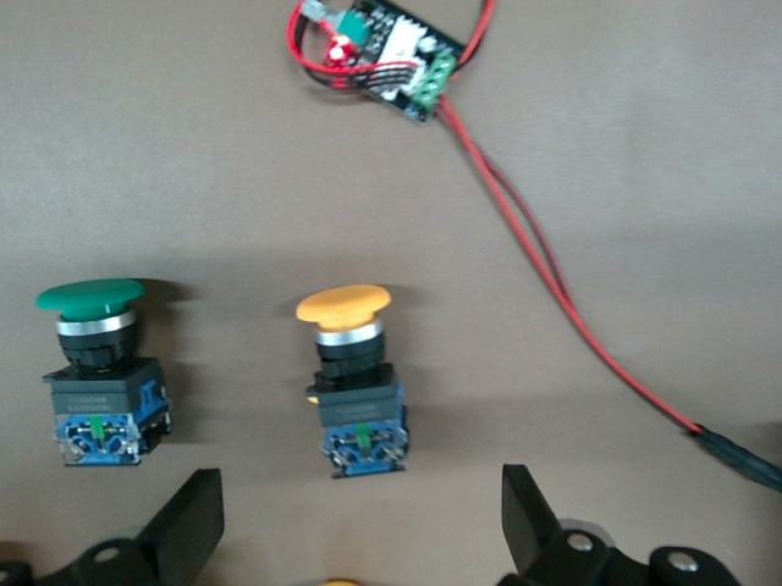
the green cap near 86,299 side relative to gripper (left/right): left
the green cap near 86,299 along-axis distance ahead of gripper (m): 0.030
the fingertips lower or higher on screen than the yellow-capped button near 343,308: lower
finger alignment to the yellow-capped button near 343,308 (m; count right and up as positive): (-0.010, 0.056)
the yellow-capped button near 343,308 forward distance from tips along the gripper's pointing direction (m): 0.029
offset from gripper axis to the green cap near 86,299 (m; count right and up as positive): (-0.114, 0.059)
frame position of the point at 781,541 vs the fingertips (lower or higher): lower
